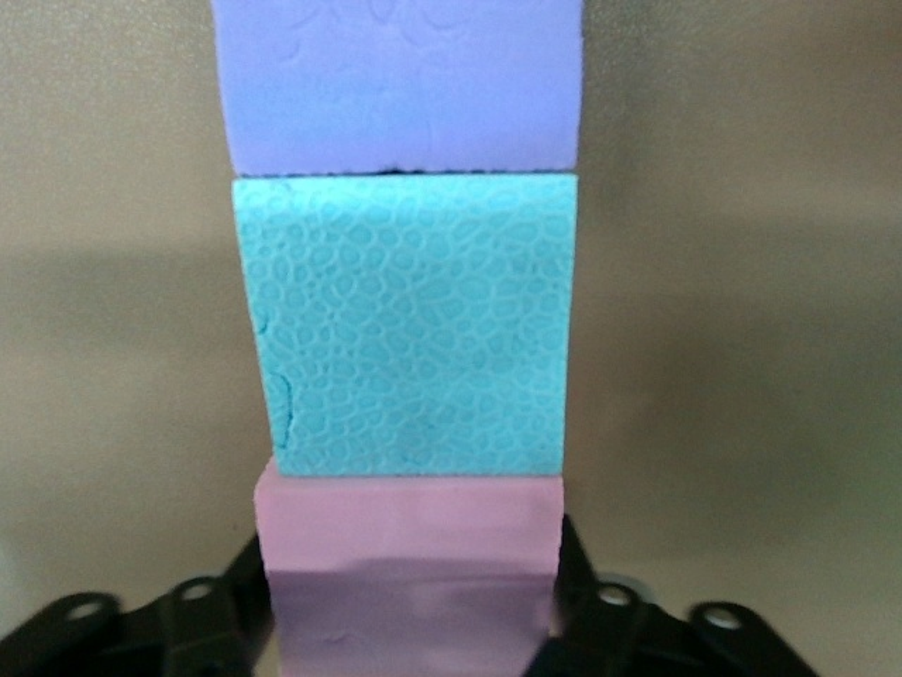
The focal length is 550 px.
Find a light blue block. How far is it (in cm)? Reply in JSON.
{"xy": [408, 325], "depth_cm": 10.2}
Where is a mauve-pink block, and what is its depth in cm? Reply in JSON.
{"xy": [408, 542], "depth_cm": 11.6}
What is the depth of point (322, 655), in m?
0.125
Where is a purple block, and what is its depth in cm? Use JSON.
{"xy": [399, 78], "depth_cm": 8.9}
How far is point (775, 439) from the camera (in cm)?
17.4
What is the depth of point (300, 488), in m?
0.112
